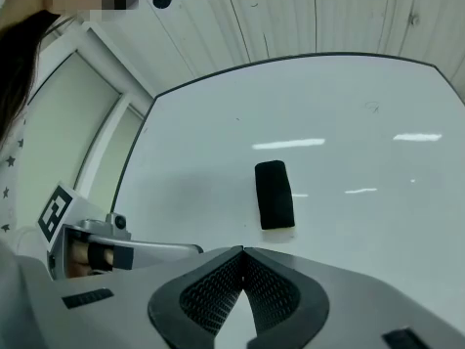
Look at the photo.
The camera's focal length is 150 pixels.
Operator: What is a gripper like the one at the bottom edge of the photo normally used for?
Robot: Grasping and picking up objects
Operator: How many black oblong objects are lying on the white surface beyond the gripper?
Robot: One
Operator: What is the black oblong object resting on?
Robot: It is resting on a glossy white surface.
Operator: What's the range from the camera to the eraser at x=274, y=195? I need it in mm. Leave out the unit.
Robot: 243
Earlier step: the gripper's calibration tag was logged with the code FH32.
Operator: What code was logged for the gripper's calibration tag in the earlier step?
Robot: The code logged for the calibration tag was FH32.
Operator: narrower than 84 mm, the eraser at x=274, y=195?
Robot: yes
